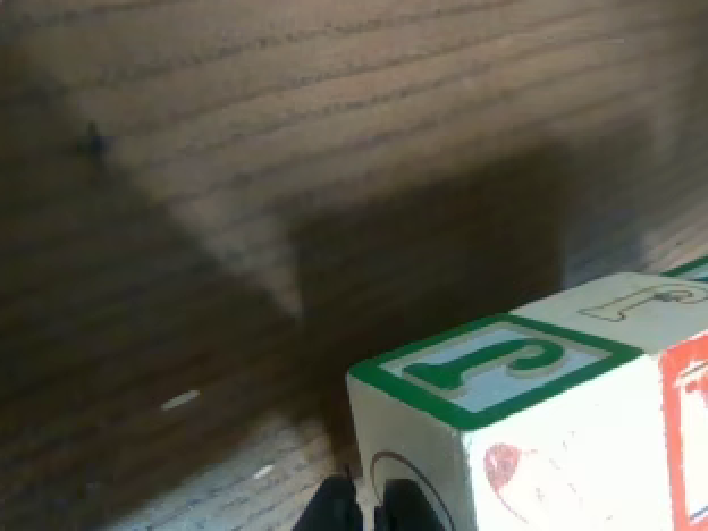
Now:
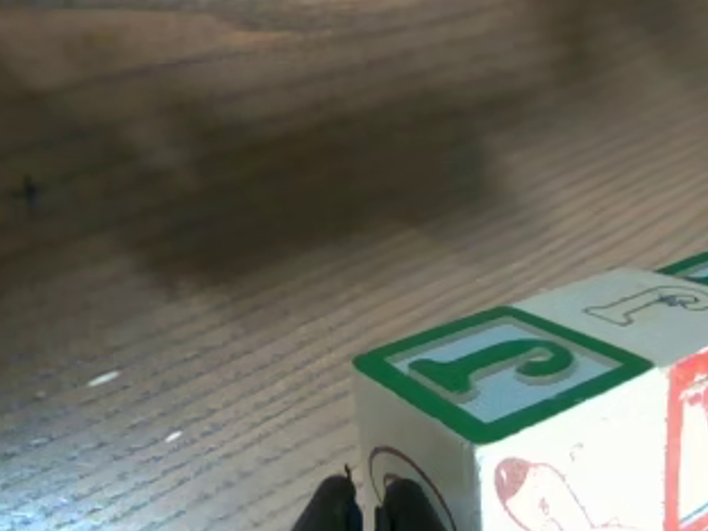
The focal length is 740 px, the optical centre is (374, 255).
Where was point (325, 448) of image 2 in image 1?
hidden
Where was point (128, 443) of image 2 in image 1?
[208, 483]
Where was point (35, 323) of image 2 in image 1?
[96, 327]
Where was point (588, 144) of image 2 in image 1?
out of view
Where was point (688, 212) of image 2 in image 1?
out of view
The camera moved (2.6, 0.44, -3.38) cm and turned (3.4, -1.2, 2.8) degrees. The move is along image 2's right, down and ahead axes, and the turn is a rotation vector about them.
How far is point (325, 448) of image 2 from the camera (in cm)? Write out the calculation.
In image 1: hidden, so can't triangulate
Estimated depth ~ 16.1 cm
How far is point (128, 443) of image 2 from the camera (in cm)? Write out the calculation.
In image 1: (208, 483)
Lens distortion: small
Corrected for the turn = (208, 483) rotated by (-3.4, 1.2, -2.8) degrees = (234, 539)
Parallax in x = 234 - 128 = 106 px
Pixels from centre = 234 - 374 = -140 px
Depth = (focal length * move right - pixels from centre * move ahead) / parallax = (740 * 2.6 - (-140) * (-3.38)) / 106 = (1924 - 473.2) / 106 = 1450.8 / 106 = 13.7 cm
